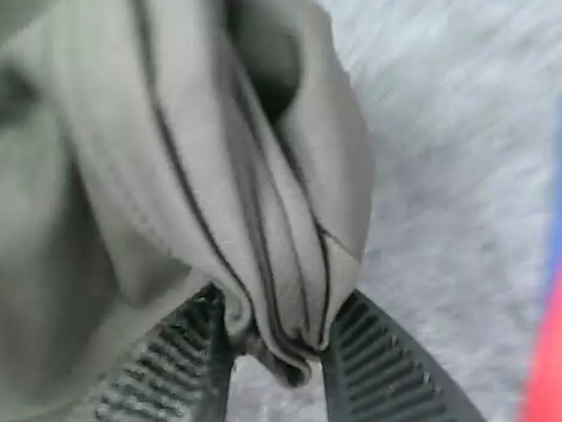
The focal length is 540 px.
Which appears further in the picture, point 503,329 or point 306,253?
point 503,329

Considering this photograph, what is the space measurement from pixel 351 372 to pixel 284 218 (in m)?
0.031

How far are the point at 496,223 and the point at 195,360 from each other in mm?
172

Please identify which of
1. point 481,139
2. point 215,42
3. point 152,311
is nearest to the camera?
point 215,42

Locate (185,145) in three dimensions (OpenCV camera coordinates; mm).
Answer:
(-16, -11, 95)

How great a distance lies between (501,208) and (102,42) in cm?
18.7

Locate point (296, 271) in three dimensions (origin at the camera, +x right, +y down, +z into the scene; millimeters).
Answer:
(3, 12, 108)

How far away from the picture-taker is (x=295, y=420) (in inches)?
10.66

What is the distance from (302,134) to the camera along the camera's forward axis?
0.107 m

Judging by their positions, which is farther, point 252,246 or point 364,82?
point 364,82

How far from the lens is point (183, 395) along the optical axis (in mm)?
93

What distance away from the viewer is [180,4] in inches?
3.73

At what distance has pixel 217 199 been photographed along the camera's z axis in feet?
0.319

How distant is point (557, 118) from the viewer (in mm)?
222

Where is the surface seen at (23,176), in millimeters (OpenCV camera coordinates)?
(-72, -9, 158)

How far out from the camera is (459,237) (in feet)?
0.781

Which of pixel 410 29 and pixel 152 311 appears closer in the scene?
pixel 152 311

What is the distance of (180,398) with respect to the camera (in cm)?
9.2

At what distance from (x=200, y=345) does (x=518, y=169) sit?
0.174 meters

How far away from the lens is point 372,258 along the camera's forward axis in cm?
25.0

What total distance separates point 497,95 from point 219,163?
17.2 cm

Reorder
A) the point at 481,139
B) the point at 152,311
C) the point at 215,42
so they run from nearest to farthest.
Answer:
1. the point at 215,42
2. the point at 152,311
3. the point at 481,139

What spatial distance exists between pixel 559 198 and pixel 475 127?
0.045 m
